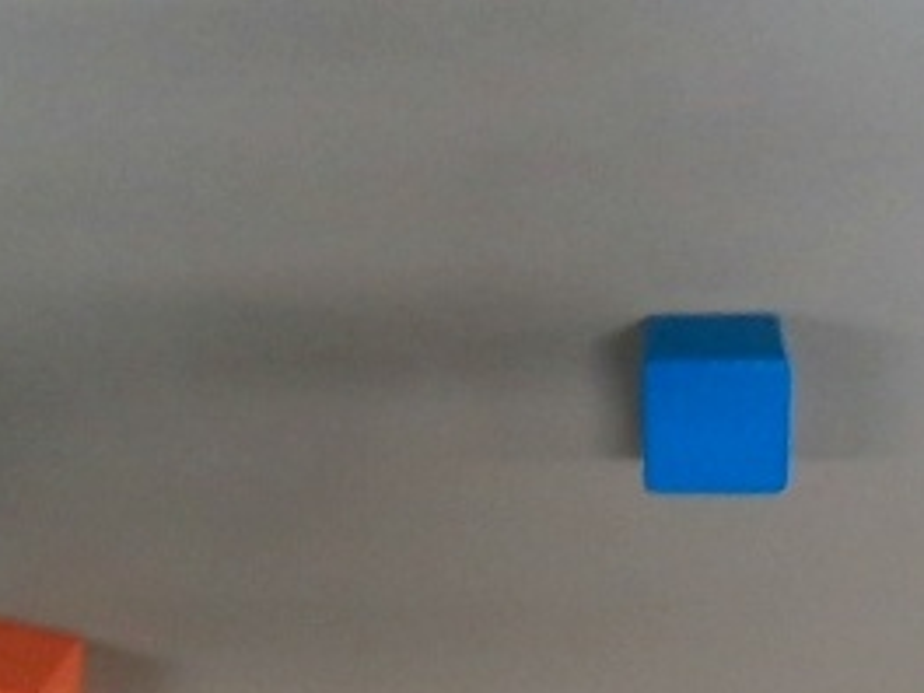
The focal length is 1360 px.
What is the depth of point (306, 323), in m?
0.507
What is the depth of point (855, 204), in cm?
47.6
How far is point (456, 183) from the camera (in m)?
0.483
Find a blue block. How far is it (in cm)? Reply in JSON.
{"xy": [715, 404], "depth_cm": 45.6}
